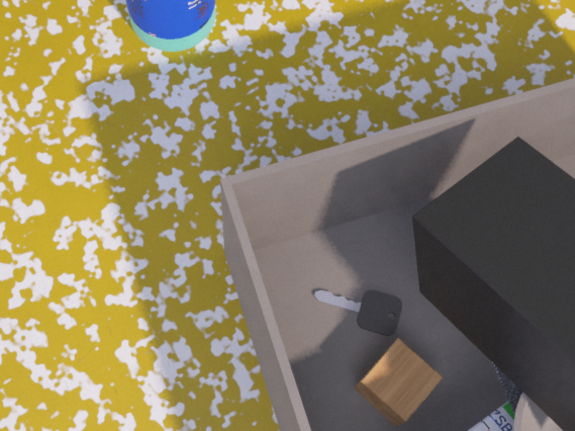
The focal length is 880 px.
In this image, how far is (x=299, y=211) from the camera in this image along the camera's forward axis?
456 millimetres

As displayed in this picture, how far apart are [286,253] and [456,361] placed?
4.37 inches

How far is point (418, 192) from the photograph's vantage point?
1.623 ft

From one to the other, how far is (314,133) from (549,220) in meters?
0.198

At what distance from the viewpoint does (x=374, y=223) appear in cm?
50.6

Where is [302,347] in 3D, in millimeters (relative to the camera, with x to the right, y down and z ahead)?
(8, 72, 482)

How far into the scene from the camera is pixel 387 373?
0.449m

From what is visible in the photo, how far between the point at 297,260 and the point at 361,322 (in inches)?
1.96

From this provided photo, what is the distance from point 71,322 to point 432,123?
0.740 feet

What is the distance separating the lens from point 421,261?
1.289ft

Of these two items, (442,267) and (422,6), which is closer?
(442,267)

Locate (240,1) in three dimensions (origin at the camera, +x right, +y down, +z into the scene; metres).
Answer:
(-0.030, -0.134, 0.550)

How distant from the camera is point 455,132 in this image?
0.415 metres

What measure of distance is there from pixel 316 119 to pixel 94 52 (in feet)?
0.464

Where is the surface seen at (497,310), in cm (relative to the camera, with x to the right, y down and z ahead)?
(8.4, 3.8, 35.3)

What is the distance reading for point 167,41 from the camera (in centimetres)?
52.6

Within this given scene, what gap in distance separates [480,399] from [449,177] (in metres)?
0.121

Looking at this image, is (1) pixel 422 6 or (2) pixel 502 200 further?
(1) pixel 422 6

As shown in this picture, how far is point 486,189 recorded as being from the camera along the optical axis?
369 millimetres

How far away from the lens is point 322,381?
476 millimetres
